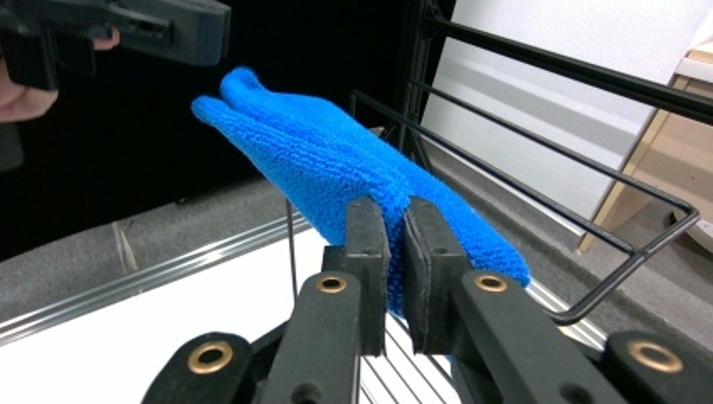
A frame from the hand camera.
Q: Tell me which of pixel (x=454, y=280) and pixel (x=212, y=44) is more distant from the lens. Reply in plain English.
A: In this photo, of pixel (x=454, y=280) and pixel (x=212, y=44), the more distant one is pixel (x=212, y=44).
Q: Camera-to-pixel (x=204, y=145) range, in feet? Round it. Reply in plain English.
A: Pixel (x=204, y=145) lies at roughly 4 ft from the camera.
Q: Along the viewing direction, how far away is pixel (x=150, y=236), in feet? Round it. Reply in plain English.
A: The range from the camera to pixel (x=150, y=236) is 4 ft.
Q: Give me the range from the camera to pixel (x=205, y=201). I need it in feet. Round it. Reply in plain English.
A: In camera coordinates, pixel (x=205, y=201) has a depth of 5 ft.
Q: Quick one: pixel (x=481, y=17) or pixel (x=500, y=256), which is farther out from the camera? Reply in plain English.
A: Ranking pixel (x=500, y=256) and pixel (x=481, y=17) by depth, the farther comes out as pixel (x=481, y=17).
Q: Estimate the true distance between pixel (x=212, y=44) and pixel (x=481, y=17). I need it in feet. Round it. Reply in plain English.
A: The actual distance between pixel (x=212, y=44) and pixel (x=481, y=17) is close to 5 ft.
